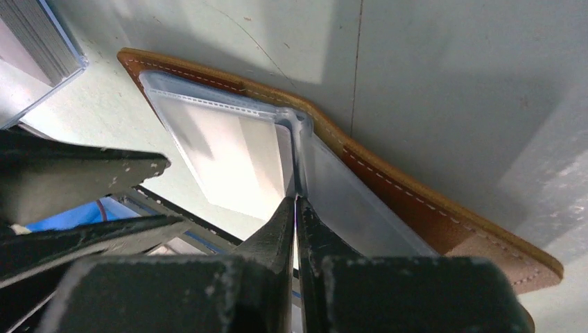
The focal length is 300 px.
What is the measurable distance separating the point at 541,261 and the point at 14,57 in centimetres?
23.5

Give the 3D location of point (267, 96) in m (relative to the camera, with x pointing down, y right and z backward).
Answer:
(-0.024, -0.010, -0.100)

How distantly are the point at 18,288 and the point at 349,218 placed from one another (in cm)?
12.5

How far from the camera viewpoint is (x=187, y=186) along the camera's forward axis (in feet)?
0.786

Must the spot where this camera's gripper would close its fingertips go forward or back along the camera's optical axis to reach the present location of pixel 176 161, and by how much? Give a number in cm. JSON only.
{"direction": "forward", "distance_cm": 5.6}

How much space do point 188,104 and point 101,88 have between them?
0.100 metres

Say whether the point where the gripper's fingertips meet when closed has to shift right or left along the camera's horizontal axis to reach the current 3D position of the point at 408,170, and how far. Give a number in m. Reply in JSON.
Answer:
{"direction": "right", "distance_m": 0.038}

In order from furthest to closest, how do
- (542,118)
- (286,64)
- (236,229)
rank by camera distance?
(236,229) > (286,64) > (542,118)

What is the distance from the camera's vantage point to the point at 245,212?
0.175 meters

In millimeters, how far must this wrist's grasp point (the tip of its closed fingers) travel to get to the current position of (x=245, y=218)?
91

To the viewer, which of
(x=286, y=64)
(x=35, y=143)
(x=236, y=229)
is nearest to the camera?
(x=286, y=64)

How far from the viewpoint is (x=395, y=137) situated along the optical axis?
0.301 ft

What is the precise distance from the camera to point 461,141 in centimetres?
8.1

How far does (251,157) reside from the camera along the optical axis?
0.408 ft

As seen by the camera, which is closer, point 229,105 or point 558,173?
point 558,173

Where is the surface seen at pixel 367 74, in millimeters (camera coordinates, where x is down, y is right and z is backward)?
(-25, 19, -80)

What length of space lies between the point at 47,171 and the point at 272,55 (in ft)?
0.352

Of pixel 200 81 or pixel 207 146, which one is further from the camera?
pixel 207 146

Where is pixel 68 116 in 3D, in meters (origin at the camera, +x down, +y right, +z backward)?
(-0.044, -0.197, -0.255)

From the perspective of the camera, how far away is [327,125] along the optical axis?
0.096 meters

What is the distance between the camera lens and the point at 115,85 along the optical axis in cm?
16.3

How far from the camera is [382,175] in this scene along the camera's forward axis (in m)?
0.095

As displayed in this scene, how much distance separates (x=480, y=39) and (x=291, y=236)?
0.231 feet

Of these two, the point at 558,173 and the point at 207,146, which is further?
the point at 207,146

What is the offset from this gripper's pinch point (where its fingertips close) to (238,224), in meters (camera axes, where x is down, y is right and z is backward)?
(0.030, -0.047, -0.098)

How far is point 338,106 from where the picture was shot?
94 millimetres

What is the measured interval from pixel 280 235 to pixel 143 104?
0.119 metres
